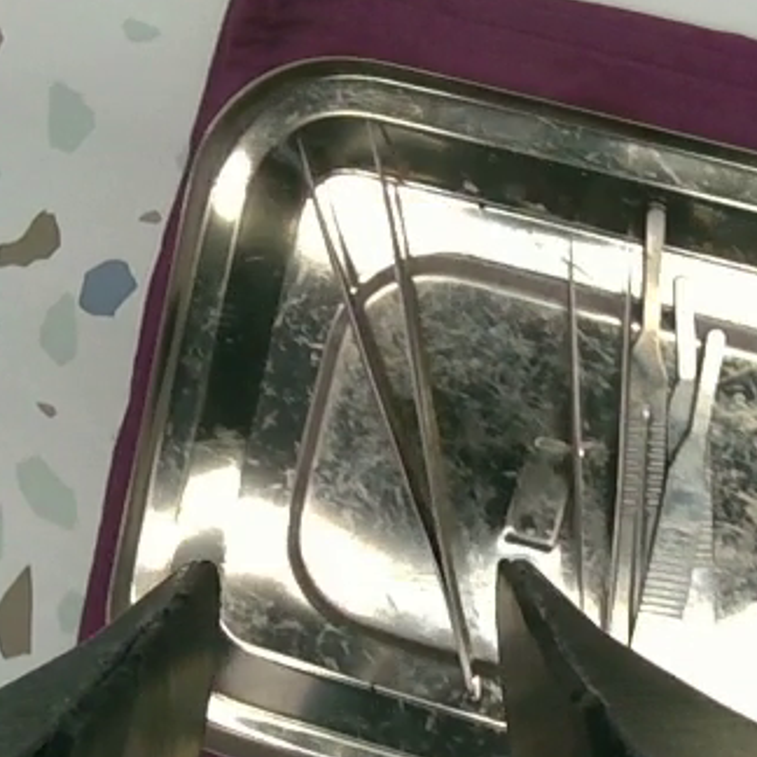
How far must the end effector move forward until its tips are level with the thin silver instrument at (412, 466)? about 5cm
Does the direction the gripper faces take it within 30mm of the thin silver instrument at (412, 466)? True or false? false
